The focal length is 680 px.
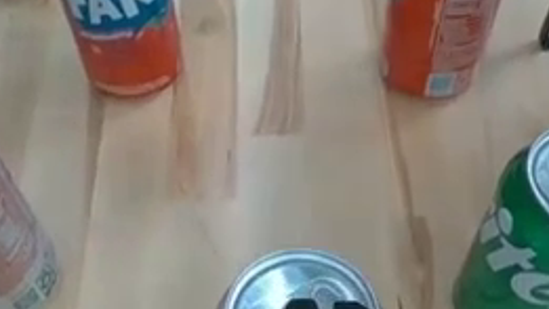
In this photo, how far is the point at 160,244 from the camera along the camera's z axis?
391 mm

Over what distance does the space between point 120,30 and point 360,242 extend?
0.185 metres

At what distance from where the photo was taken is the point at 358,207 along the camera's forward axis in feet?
1.320

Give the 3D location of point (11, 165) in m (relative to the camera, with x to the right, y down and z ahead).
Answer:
(-0.165, 0.007, 0.429)

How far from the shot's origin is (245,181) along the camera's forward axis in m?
0.416

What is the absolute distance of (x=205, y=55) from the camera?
0.482 meters

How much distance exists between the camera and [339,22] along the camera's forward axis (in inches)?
19.64

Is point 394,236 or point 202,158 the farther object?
point 202,158

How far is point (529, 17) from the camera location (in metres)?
0.496

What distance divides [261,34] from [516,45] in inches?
6.94

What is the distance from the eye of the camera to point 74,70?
0.477m

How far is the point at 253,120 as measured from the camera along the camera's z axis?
44.5 centimetres

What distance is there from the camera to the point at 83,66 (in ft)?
1.570

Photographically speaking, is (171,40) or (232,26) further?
(232,26)

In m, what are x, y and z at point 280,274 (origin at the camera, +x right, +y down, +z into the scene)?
(0.002, 0.043, 0.245)

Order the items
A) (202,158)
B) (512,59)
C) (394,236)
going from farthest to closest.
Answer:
(512,59), (202,158), (394,236)

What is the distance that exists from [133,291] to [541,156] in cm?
22.3

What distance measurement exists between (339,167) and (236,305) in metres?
0.196

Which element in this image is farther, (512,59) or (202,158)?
(512,59)

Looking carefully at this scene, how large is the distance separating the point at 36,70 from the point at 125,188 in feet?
0.408

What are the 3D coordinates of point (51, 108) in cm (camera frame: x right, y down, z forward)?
(-14.8, -3.0, 45.6)

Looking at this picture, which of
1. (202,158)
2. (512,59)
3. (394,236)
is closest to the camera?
(394,236)
